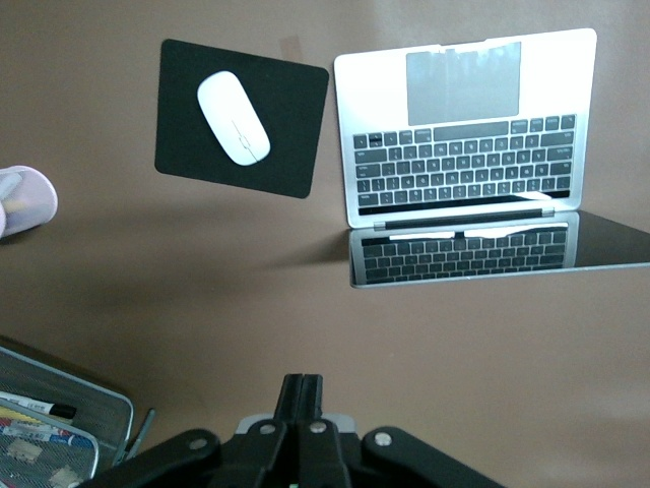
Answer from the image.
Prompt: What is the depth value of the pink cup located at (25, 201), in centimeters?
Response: 48.4

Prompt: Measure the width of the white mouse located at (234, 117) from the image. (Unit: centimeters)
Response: 5.7

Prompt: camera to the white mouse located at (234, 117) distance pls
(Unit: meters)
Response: 0.469

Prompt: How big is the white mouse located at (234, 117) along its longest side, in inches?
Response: 4.4

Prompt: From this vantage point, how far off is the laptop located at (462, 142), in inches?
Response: 19.1

